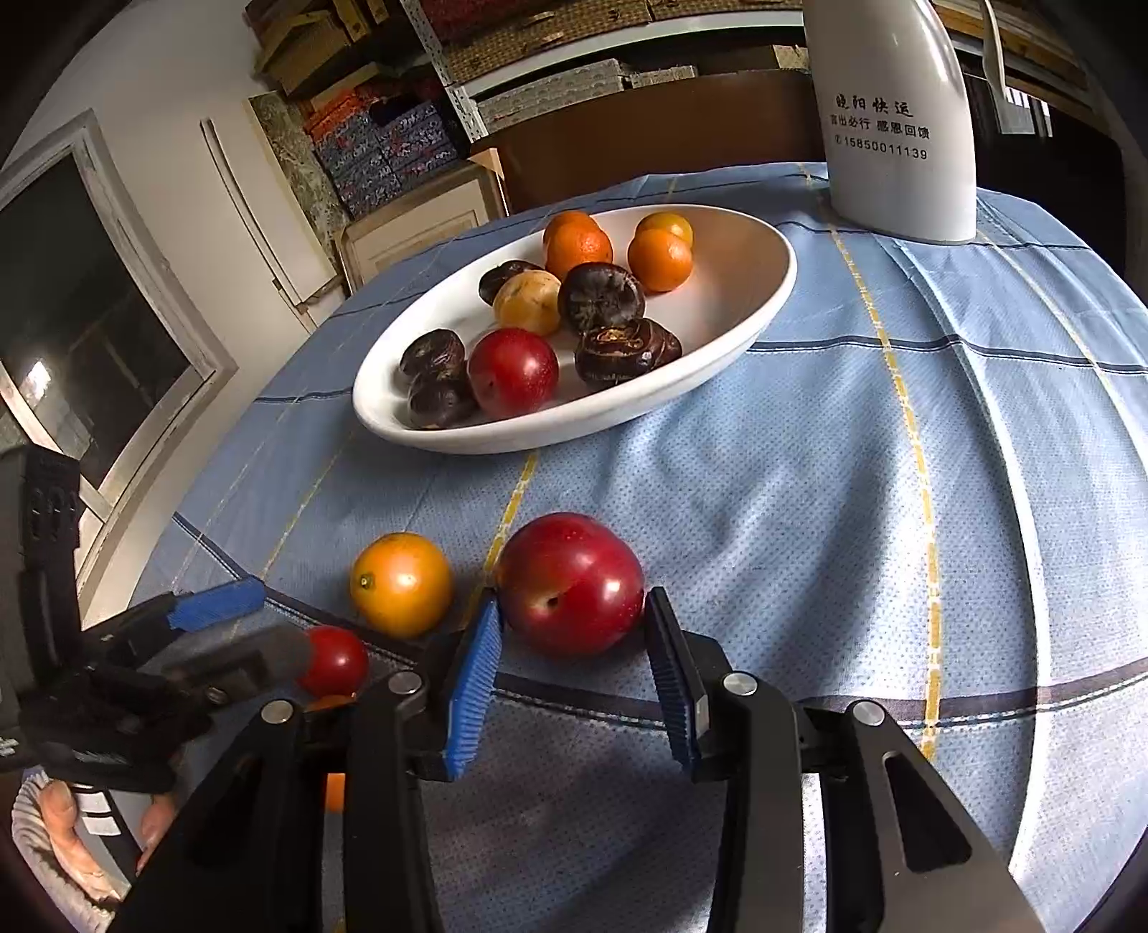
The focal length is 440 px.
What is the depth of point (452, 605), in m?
0.15
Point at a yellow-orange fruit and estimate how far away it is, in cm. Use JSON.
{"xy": [400, 583], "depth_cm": 13.0}
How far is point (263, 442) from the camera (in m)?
0.34
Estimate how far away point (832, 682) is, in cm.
9.4
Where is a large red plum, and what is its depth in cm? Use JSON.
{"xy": [571, 582], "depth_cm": 10.8}
